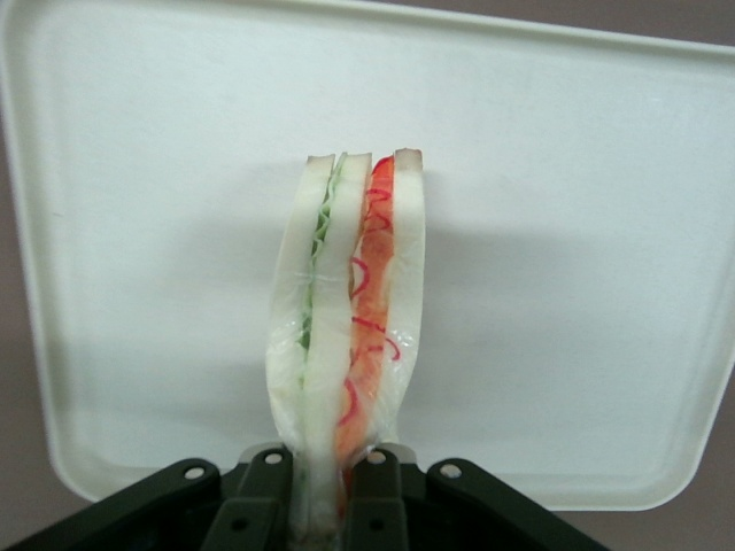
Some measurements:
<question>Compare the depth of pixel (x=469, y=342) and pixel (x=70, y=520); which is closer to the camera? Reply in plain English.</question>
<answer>Looking at pixel (x=469, y=342) and pixel (x=70, y=520), the camera sits closer to pixel (x=70, y=520).</answer>
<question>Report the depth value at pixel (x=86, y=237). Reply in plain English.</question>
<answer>The scene depth at pixel (x=86, y=237) is 21.6cm.</answer>
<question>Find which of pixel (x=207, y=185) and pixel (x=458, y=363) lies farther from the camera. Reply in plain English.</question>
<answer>From the camera's viewpoint, the farther of pixel (x=207, y=185) and pixel (x=458, y=363) is pixel (x=458, y=363).</answer>
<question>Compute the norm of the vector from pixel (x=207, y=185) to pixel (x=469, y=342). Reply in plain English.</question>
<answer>A string stretched from pixel (x=207, y=185) to pixel (x=469, y=342) would measure 15.9cm.</answer>
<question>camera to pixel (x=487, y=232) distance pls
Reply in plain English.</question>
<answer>Relative to the camera, pixel (x=487, y=232) sits at a depth of 22.9cm.</answer>
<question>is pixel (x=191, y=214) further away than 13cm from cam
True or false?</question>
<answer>True.</answer>
